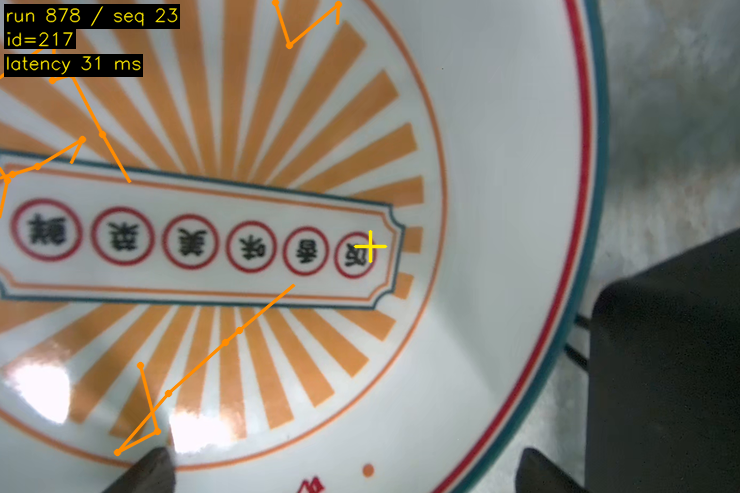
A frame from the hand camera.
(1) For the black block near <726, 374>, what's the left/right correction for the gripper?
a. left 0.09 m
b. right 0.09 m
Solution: b. right 0.09 m
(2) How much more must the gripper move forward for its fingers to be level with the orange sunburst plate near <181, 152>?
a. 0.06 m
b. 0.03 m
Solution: b. 0.03 m
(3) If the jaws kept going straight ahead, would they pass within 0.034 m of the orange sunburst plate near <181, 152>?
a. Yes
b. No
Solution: b. No
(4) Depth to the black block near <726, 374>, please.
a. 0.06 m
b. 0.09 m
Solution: b. 0.09 m
